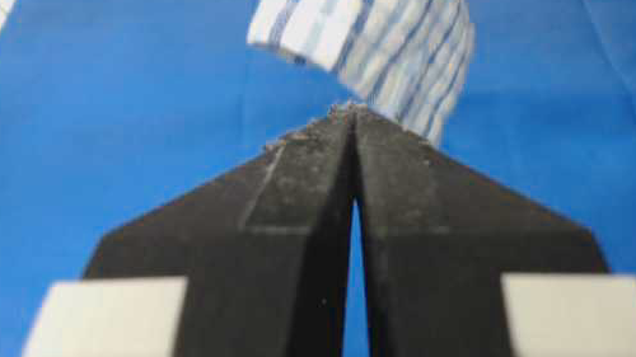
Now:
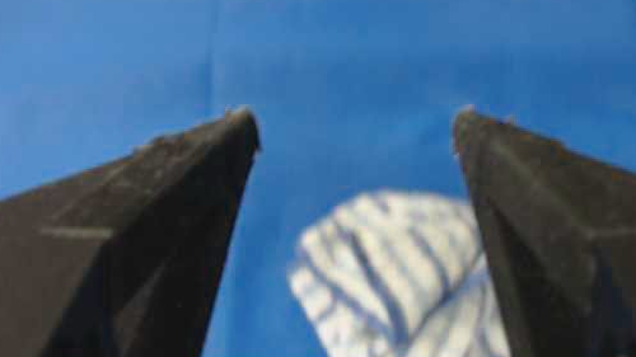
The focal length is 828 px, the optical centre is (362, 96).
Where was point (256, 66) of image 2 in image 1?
[283, 109]
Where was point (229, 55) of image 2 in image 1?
[260, 102]
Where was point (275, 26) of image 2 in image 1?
[299, 81]
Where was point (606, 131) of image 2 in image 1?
[585, 149]
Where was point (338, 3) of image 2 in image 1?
hidden
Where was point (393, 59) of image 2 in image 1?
hidden
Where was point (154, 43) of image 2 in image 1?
[196, 95]
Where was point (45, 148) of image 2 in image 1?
[102, 169]
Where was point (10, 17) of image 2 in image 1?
[75, 80]
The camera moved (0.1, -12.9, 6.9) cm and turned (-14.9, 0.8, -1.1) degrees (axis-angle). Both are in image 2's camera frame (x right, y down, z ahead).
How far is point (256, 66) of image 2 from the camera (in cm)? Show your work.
Same point in image 1: (283, 109)
Lens distortion: small
Corrected for the turn = (283, 109) rotated by (14.9, -0.8, 1.1) degrees = (271, -112)
Parallax in y = -112 − 66 = -178 px
Pixels from centre = -112 − 96 = -208 px
Depth = (focal length × move down − pixels from centre × move ahead) ÷ parallax = (828 × (-12.9) − (-208) × 6.9) ÷ (-178) = (-10681.2 − (-1435.2)) ÷ (-178) = -9246 ÷ (-178) = 51.9 cm
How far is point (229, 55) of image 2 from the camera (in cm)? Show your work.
Same point in image 1: (260, 102)
Lens distortion: small
Corrected for the turn = (260, 102) rotated by (14.9, -0.8, 1.1) degrees = (247, -120)
Parallax in y = -120 − 55 = -175 px
Pixels from centre = -120 − 96 = -216 px
Depth = (focal length × move down − pixels from centre × move ahead) ÷ parallax = (828 × (-12.9) − (-216) × 6.9) ÷ (-175) = (-10681.2 − (-1490.4)) ÷ (-175) = -9190.8 ÷ (-175) = 52.5 cm
